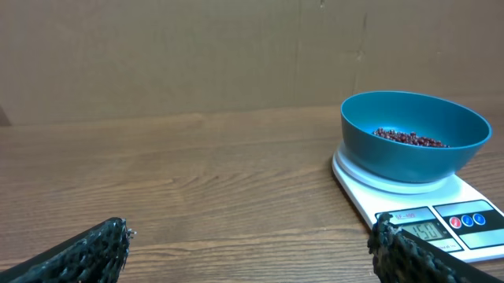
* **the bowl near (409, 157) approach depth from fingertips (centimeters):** 17.0
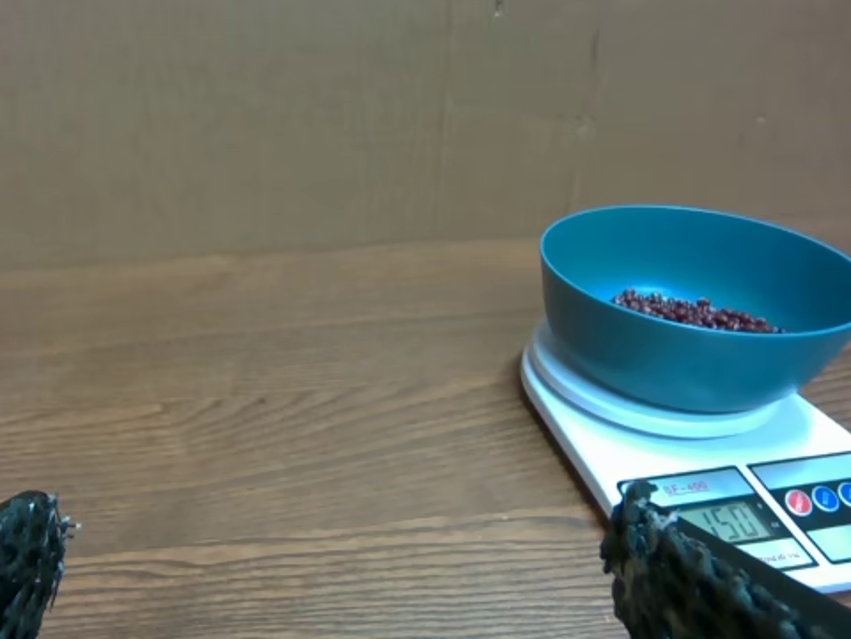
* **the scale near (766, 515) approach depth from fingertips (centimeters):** 13.8
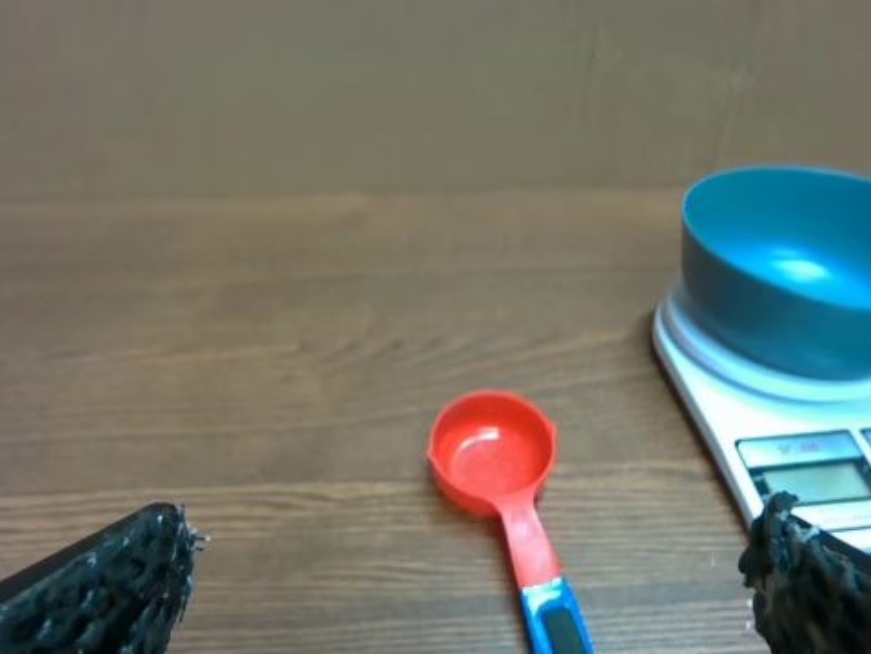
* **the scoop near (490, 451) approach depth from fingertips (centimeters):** 19.3
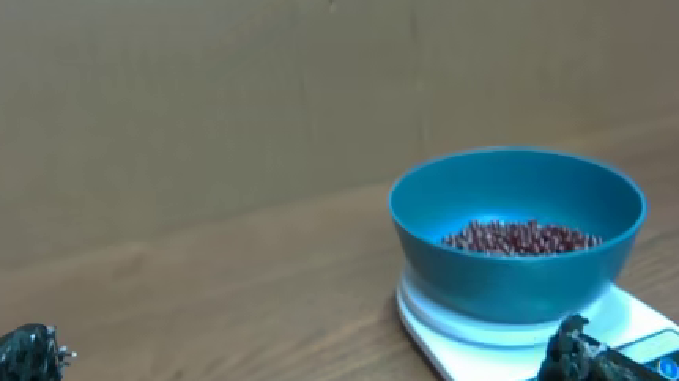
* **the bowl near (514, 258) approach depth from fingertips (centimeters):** 17.1
